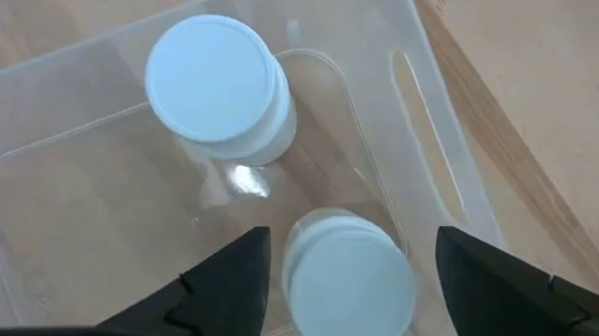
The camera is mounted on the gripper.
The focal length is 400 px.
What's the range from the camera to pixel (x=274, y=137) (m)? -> Approximately 0.127 m.
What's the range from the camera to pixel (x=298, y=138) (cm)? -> 18.7 cm.
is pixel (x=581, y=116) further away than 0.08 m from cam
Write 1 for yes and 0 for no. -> 1
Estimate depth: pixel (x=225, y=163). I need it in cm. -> Looks like 18.7 cm.
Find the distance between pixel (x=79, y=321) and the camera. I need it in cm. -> Somewhere near 18.8 cm.
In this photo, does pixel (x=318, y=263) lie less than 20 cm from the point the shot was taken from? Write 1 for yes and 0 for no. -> 1
